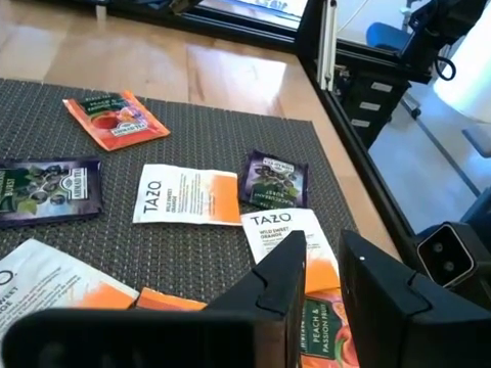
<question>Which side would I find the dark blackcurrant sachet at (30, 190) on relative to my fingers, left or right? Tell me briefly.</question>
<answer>Going by the photo, left.</answer>
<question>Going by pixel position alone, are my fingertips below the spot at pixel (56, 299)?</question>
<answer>No.</answer>
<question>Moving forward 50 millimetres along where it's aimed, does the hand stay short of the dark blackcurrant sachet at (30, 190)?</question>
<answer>Yes</answer>
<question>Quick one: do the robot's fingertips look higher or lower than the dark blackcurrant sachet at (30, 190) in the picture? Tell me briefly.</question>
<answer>The robot's fingertips are lower in the picture.</answer>
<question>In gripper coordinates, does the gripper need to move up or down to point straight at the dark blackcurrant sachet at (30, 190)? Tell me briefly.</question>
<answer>It's down in the gripper's frame.</answer>
